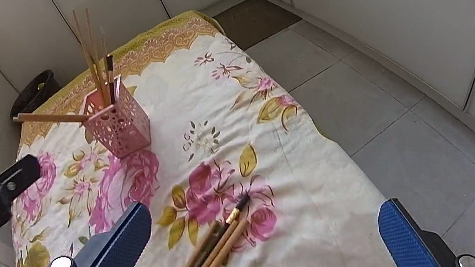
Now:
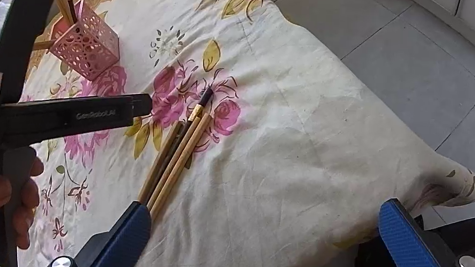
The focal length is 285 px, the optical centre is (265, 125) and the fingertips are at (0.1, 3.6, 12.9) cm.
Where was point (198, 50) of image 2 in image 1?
[235, 153]
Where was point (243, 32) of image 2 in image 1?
[279, 142]
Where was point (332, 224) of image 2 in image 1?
out of view
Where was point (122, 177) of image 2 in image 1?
[155, 264]
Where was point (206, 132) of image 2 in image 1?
[243, 235]
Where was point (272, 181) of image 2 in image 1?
out of view
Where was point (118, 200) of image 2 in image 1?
out of view
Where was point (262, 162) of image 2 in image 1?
out of view
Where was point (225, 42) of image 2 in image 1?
[261, 149]
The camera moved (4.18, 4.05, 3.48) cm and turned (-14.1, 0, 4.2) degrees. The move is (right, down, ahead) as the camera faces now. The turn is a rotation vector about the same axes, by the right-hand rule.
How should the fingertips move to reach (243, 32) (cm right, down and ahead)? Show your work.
Match in image 1: (279, 142)
Lens distortion: too large to triangulate
Estimated depth ≈ 32.5 cm
Right of the camera ≈ -2.6 cm
Down from the camera ≈ -11.1 cm
Offset = (right, down, depth) − fingertips = (-2.6, -11.1, 32.5) − (0.1, 3.6, 12.9) = (-2.7, -14.7, 19.6) cm
Between the fingers? no
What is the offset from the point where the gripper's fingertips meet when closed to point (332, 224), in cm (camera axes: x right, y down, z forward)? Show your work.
Match in image 1: out of view, so can't triangulate
Estimated depth ≈ 21.3 cm
Right of the camera ≈ 5.3 cm
Down from the camera ≈ 7.9 cm
Offset = (right, down, depth) − fingertips = (5.3, 7.9, 21.3) − (0.1, 3.6, 12.9) = (5.2, 4.3, 8.4) cm
Between the fingers? no
